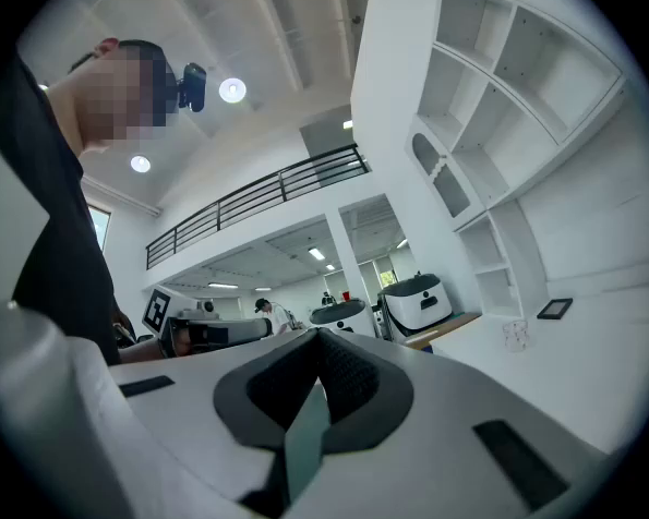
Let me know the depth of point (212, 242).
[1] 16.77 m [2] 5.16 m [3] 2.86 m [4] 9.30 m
[3] 2.86 m
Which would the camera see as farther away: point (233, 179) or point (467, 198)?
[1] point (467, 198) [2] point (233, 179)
[2] point (233, 179)
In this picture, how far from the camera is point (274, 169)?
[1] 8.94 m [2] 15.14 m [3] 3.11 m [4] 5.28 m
[3] 3.11 m
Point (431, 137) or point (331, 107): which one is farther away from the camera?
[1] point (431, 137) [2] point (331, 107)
[2] point (331, 107)
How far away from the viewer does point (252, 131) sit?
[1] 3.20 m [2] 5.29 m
[1] 3.20 m
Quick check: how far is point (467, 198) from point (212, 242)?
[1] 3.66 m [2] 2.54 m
[1] 3.66 m
